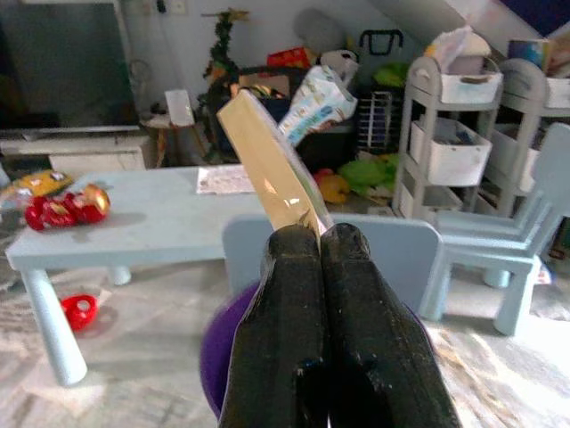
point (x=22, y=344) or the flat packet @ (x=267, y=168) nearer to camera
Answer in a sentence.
Comparing point (x=22, y=344) and the flat packet @ (x=267, y=168), the smaller distance from the camera belongs to the flat packet @ (x=267, y=168).
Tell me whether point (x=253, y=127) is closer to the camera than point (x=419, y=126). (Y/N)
Y
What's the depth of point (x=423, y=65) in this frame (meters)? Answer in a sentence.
In camera coordinates, point (x=423, y=65) has a depth of 1.375 m.
